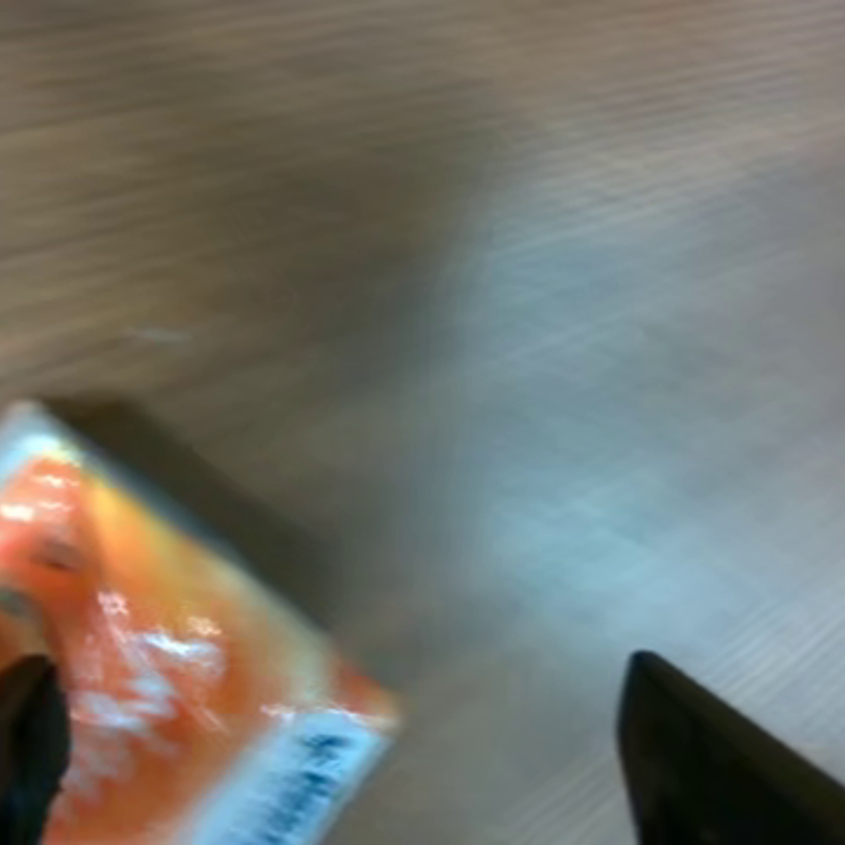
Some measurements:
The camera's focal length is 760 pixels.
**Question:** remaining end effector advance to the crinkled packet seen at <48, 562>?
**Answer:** about 1.2 centimeters

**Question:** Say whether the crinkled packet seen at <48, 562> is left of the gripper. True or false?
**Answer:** true

